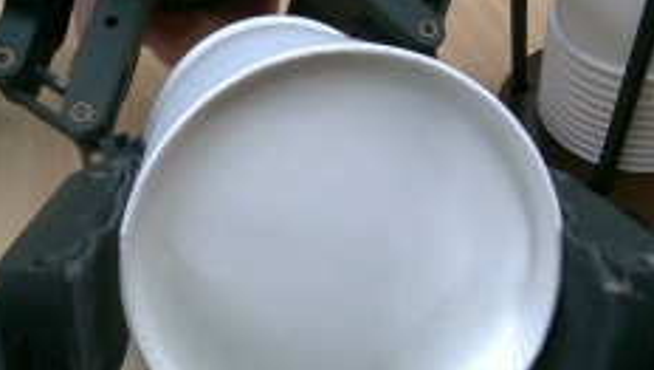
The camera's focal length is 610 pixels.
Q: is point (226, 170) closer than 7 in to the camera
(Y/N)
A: Y
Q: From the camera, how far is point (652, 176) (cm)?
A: about 25.2 cm
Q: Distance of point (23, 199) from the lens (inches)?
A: about 12.4 in
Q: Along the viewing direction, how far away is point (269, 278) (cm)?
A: about 8.0 cm
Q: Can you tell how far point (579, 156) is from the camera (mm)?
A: about 262 mm
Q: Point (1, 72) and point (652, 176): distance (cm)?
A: about 23.4 cm
